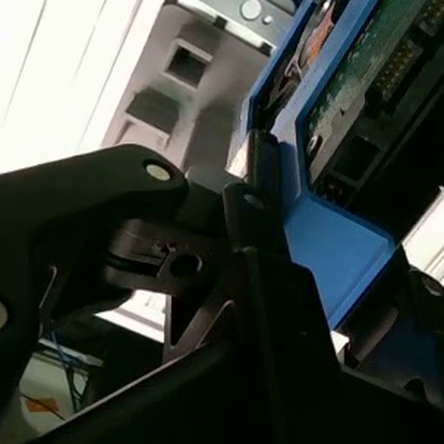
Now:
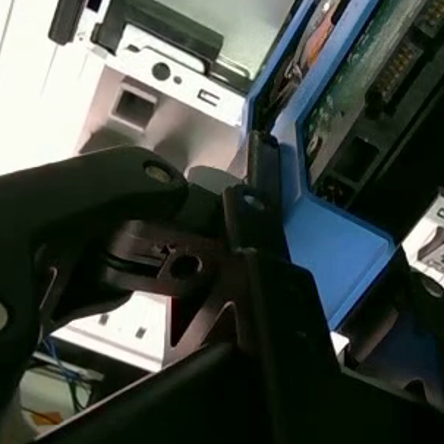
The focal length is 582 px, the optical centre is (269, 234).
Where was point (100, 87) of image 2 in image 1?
[150, 43]
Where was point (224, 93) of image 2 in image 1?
hidden
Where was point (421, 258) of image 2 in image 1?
out of view
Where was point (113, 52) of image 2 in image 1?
out of view
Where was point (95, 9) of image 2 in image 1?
out of view
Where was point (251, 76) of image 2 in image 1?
hidden
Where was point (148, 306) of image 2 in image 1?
hidden
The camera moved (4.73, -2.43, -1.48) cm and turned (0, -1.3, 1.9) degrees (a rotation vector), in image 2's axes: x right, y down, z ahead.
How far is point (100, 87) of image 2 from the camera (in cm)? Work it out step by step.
Match in image 1: (150, 43)
Lens distortion: small
Corrected for the turn = (150, 43) rotated by (0, 1.3, -1.9) degrees = (157, 48)
Parallax in x = 157 - 100 = 57 px
Pixels from centre = 157 - 269 = -112 px
Depth = (focal length × move right - pixels from centre × move ahead) / parallax = (582 × 4.73 - (-112) × (-1.48)) / 57 = (2752.86 - 165.76) / 57 = 2587.1 / 57 = 45.4 cm
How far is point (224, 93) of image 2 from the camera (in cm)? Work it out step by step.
Match in image 1: hidden, so can't triangulate
Depth ≈ 29.4 cm
